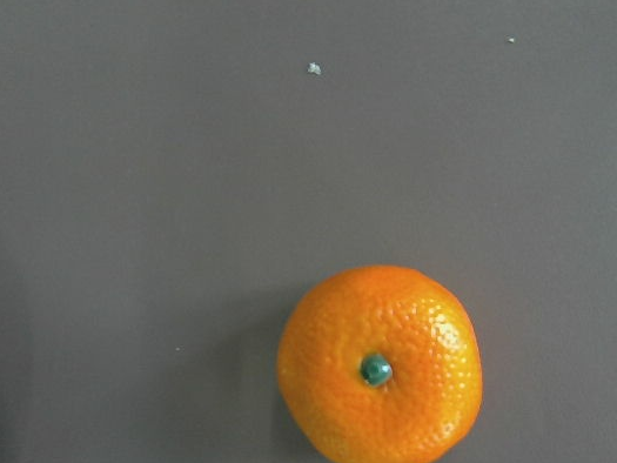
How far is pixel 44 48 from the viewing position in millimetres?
271

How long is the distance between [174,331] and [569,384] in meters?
0.17

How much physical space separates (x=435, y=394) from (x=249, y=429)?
0.10 metres

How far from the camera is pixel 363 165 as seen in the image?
0.23 metres

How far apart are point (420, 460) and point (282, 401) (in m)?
0.08

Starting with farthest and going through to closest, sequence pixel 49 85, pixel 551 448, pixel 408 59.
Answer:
pixel 49 85
pixel 408 59
pixel 551 448

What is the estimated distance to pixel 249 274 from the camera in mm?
239

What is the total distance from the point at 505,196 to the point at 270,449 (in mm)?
144

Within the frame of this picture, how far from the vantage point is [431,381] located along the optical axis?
0.547ft

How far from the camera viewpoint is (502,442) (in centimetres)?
21.0

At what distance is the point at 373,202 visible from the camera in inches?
9.09

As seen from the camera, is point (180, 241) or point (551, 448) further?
point (180, 241)

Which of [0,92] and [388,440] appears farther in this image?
[0,92]

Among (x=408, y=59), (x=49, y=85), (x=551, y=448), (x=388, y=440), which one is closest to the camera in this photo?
(x=388, y=440)

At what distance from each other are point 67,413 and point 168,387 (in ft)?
0.16

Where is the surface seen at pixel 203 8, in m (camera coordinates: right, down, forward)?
(-0.048, -0.103, 0.257)

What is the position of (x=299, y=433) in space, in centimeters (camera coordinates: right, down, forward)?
(-0.4, 8.4, 22.6)

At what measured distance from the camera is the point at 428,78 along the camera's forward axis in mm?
232

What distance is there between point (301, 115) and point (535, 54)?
0.10m

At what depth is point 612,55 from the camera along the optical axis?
218 mm

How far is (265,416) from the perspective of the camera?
230 mm

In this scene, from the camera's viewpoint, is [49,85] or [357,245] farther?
[49,85]

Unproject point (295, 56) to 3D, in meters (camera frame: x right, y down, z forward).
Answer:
(-0.006, -0.078, 0.245)
